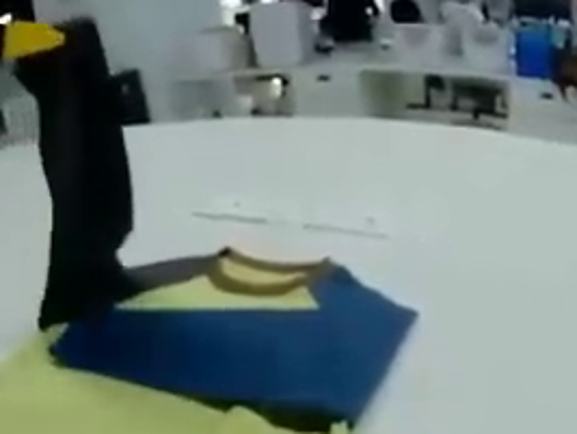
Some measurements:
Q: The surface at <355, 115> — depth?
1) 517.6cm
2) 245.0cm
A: 2)
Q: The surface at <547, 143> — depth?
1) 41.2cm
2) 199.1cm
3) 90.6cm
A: 3)
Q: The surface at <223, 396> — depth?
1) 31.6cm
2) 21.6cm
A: 1)
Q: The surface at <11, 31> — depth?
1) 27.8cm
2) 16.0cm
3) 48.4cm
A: 1)
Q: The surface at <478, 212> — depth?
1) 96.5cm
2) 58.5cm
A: 2)
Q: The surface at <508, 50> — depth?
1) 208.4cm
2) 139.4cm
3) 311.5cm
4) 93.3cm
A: 1)
